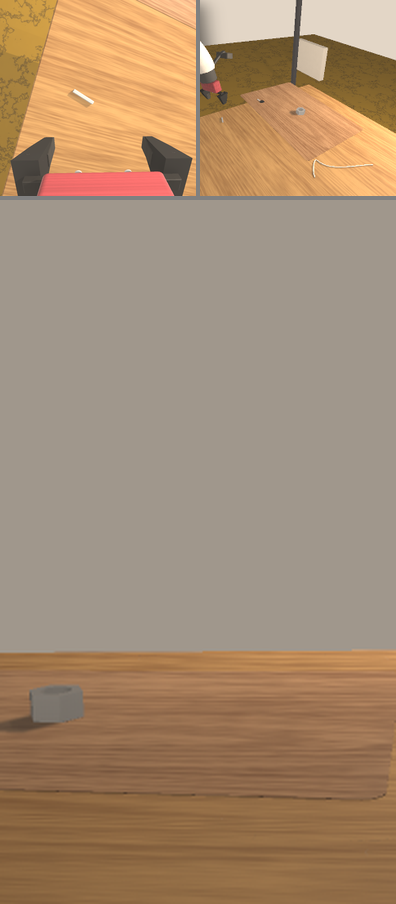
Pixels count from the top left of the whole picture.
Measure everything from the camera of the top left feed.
How far into the scene is the point at column 5, row 32, counting from the camera in inches?
It's 40 inches away.

What's the depth of the point at column 125, row 55 in this frame in inches?
Roughly 10 inches from the viewpoint.

Depth estimate for the point at column 60, row 25, please. I need it in inches.
Around 9 inches.

How far away does the point at column 47, row 118 sit from the point where this was shot in inches?
Estimated at 11 inches.

Which is closer to the camera if you compare the point at column 181, row 92 and the point at column 33, row 70?
The point at column 181, row 92 is closer.

